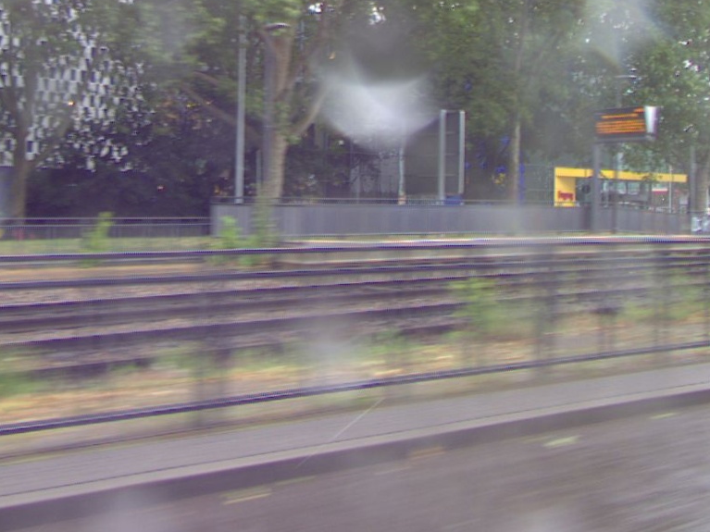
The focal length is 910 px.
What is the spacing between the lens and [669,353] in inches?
316

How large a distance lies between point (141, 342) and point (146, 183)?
33.9 metres

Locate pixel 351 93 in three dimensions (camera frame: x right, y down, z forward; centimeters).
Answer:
(-33, -969, 5365)

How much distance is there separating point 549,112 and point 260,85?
138 feet

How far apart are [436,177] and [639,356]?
29820mm

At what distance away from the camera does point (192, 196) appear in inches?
1721

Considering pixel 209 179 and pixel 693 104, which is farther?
pixel 693 104

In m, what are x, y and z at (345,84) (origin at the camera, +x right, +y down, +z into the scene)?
(-0.63, -10.40, 54.67)

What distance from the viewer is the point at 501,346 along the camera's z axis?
8.08 metres

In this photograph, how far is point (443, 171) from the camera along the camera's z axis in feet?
123

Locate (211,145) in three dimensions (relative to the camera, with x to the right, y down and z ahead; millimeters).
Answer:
(-8404, -6707, 52445)

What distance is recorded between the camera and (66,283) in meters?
14.0

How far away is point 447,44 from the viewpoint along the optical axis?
43.4m

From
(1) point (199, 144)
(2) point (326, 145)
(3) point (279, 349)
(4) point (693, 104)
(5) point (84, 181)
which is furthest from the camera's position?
(4) point (693, 104)

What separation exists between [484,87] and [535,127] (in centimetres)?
2678

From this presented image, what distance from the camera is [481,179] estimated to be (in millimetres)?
66143

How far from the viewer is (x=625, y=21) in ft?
133

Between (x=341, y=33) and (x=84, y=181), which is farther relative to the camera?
(x=341, y=33)

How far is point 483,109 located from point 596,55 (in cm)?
615

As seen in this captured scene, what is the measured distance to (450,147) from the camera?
121 feet

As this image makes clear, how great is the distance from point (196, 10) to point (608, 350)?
2002 centimetres

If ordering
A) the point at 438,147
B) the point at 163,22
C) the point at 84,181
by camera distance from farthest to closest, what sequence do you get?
the point at 84,181 > the point at 438,147 > the point at 163,22

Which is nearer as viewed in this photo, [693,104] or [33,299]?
[33,299]
